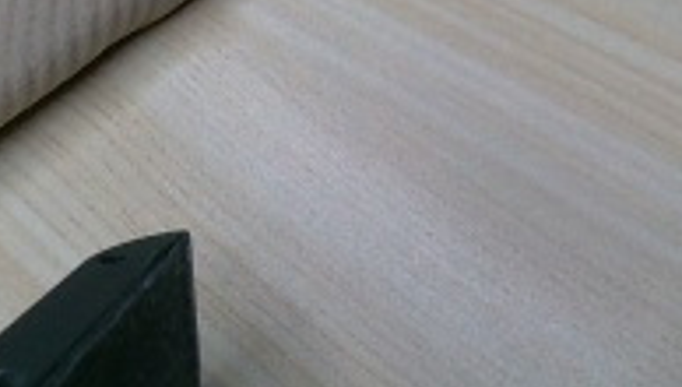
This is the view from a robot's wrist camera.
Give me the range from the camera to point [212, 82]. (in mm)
133 millimeters.
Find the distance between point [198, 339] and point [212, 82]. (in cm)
4.5 centimeters.
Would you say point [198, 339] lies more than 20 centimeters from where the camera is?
No.
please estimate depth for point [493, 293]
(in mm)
109 millimeters.
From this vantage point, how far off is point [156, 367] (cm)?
8.0 centimeters.
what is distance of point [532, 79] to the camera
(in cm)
12.7 centimeters.
